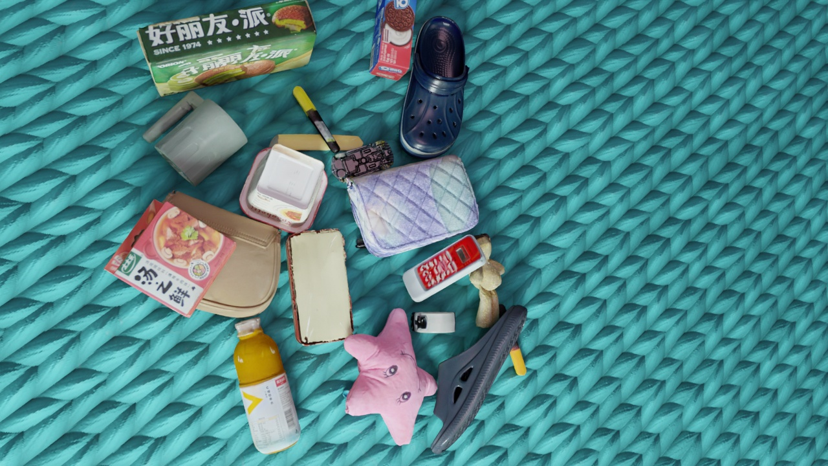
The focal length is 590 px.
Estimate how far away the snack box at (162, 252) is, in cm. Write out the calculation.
Edge pixels: (131, 230), (212, 282)
Actual size ≈ 12.5 cm
Size in pixels = √((212 - 131)² + (282 - 230)²) = 96 px
Distance from the camera = focal length · actual size / size in pixels = 590 · 12.5 / 96 = 76.8 cm
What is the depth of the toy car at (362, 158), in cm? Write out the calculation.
Edge pixels: (331, 170), (392, 152)
Actual size ≈ 10.2 cm
Size in pixels = √((392 - 331)² + (170 - 152)²) = 64 px
Distance from the camera = focal length · actual size / size in pixels = 590 · 10.2 / 64 = 94.0 cm
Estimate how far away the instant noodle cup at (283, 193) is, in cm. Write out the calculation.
Edge pixels: (299, 152), (269, 225)
Actual size ≈ 11.6 cm
Size in pixels = √((299 - 269)² + (225 - 152)²) = 79 px
Distance from the camera = focal length · actual size / size in pixels = 590 · 11.6 / 79 = 86.6 cm
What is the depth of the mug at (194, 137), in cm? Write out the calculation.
Edge pixels: (167, 162), (225, 110)
Actual size ≈ 11.3 cm
Size in pixels = √((225 - 167)² + (162 - 110)²) = 78 px
Distance from the camera = focal length · actual size / size in pixels = 590 · 11.3 / 78 = 85.5 cm
